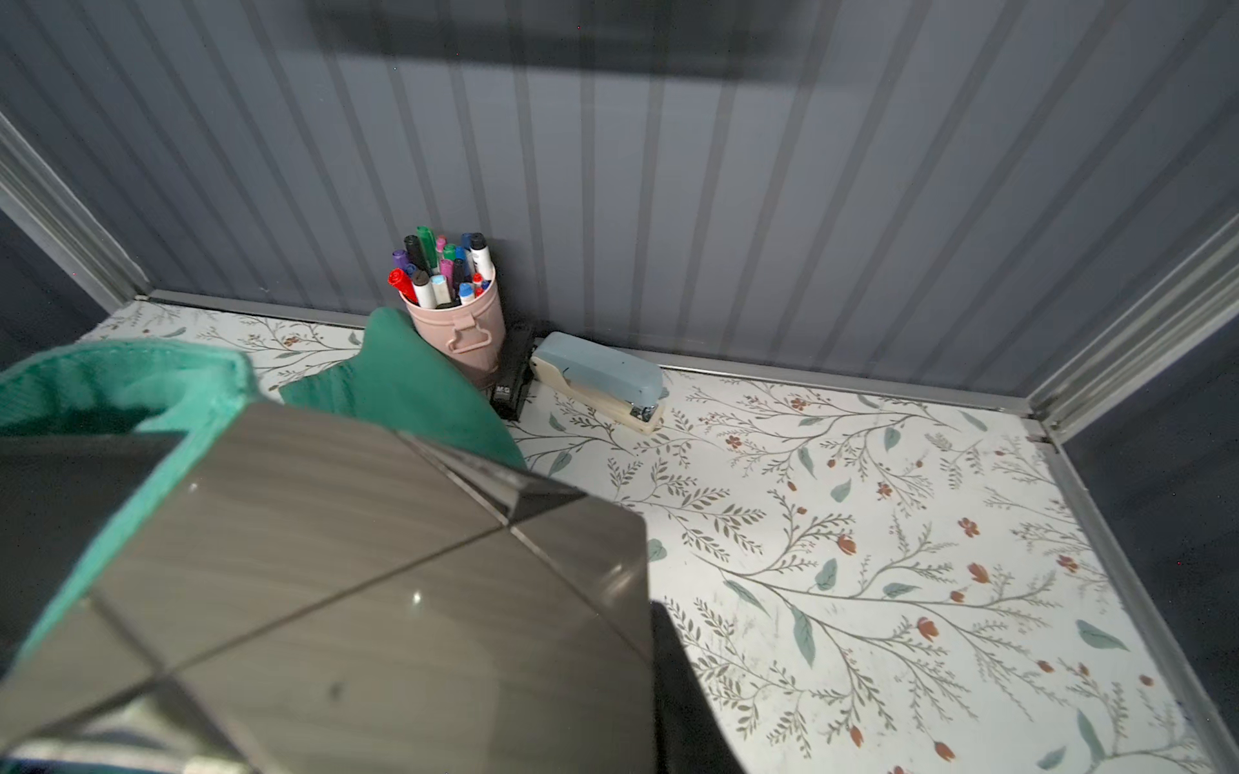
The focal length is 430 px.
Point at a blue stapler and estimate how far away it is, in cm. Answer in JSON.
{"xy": [600, 383], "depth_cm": 44.3}
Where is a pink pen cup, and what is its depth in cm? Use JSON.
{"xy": [455, 314], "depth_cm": 40.9}
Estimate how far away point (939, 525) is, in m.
0.396
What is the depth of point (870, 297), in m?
0.451
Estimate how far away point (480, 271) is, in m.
0.427
